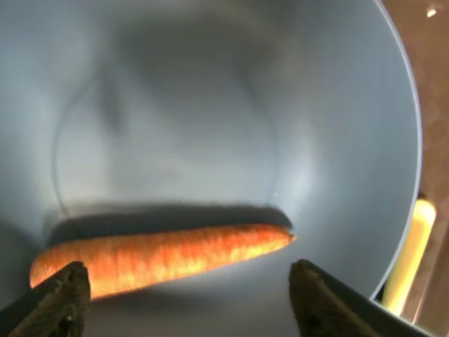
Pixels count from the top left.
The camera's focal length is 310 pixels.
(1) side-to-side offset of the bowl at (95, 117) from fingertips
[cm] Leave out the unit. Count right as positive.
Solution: -4.4
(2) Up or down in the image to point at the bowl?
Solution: up
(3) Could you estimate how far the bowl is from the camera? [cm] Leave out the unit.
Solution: 14.9
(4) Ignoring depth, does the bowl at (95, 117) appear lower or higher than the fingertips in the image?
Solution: higher
